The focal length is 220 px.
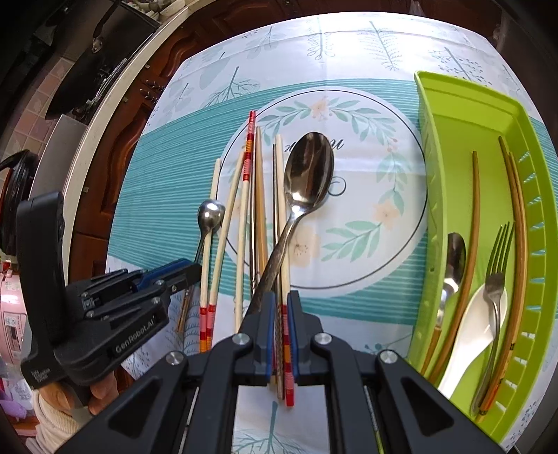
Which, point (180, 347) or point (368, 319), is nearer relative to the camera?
point (368, 319)

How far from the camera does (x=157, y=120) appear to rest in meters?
0.320

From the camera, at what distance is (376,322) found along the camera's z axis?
0.129 m

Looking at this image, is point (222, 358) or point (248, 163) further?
point (248, 163)

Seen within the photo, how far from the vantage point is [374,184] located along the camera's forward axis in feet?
0.501

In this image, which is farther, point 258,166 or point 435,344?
point 258,166

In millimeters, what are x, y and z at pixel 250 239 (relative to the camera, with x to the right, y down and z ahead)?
(-24, 10, 179)

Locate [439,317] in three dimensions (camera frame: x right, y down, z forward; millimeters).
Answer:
(108, 58, 104)

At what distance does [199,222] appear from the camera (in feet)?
0.640

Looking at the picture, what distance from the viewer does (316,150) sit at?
0.499 feet

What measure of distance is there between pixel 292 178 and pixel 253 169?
50 millimetres

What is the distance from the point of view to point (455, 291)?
0.332ft

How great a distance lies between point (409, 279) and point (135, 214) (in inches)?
13.55

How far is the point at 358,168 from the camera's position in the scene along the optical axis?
0.160 metres

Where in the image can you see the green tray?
[538, 224]

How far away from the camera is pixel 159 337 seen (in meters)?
0.204

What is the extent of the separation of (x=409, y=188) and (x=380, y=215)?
33mm

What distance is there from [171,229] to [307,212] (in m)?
0.161
